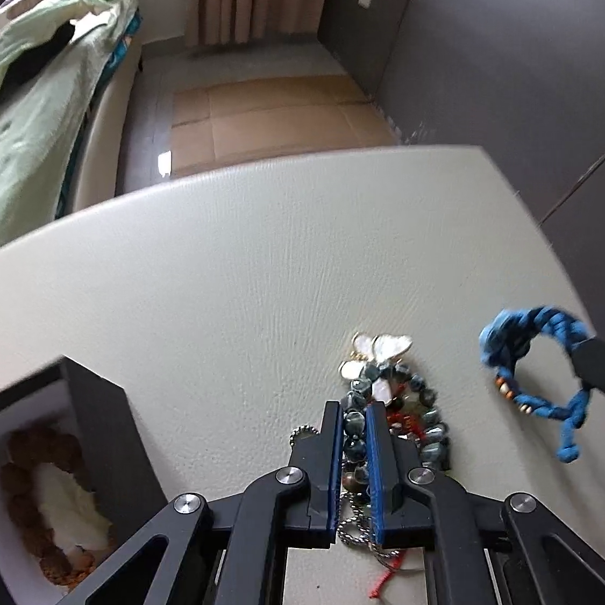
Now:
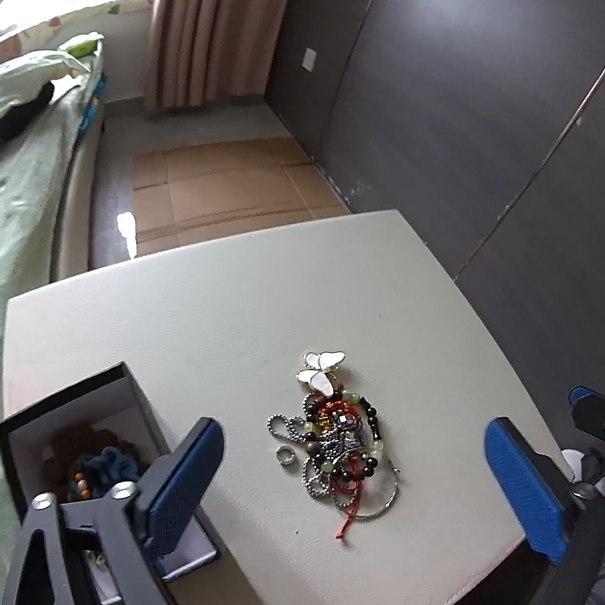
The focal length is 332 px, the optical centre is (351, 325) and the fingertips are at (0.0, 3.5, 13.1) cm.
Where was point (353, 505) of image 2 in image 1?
[396, 556]
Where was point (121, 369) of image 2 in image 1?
[59, 369]
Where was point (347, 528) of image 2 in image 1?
[386, 584]
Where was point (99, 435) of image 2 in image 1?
[61, 441]
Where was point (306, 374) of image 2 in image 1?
[353, 368]
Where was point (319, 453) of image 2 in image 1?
[361, 491]
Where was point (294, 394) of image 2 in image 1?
[332, 394]
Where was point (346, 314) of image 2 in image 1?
[415, 278]
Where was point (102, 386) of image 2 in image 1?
[46, 385]
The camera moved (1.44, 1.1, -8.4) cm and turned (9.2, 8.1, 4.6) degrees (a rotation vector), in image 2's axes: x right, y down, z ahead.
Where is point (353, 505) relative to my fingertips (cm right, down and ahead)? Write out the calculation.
Same point in image 1: (396, 556)
Lens distortion: too large to triangulate
Depth ~ 20.0 cm
Right of the camera ~ 0.1 cm
Down from the camera ~ 12.1 cm
Offset = (right, down, depth) - fingertips = (0.1, 12.1, 20.0) - (0.0, 3.5, 13.1) = (0.1, 8.6, 6.9) cm
Between the fingers? no
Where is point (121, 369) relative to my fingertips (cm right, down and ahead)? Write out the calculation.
Same point in image 1: (59, 369)
Lens distortion: too large to triangulate
Depth ~ 14.8 cm
Right of the camera ~ -12.6 cm
Down from the camera ~ 2.4 cm
Offset = (right, down, depth) - fingertips = (-12.6, 2.4, 14.8) - (0.0, 3.5, 13.1) = (-12.6, -1.1, 1.7) cm
Between the fingers? no
